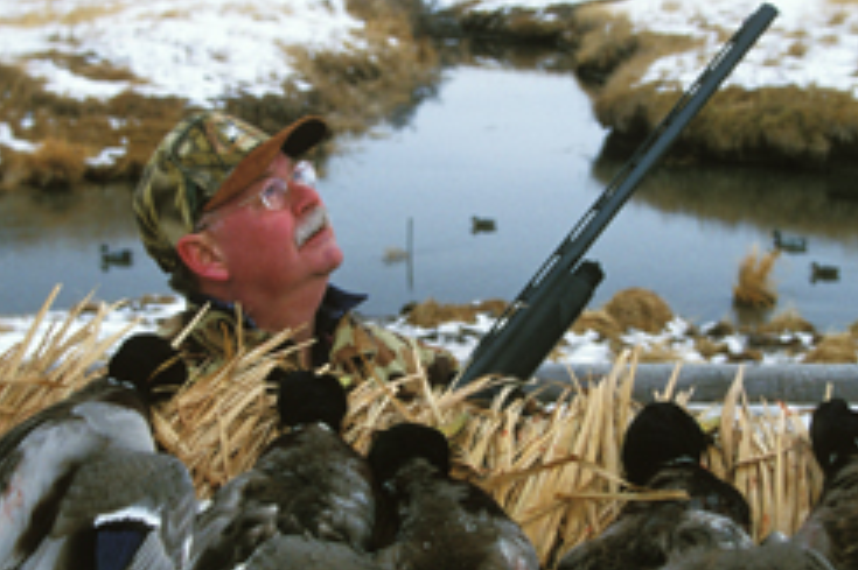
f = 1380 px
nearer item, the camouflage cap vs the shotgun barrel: the camouflage cap
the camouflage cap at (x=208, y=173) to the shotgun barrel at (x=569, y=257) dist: 0.5m
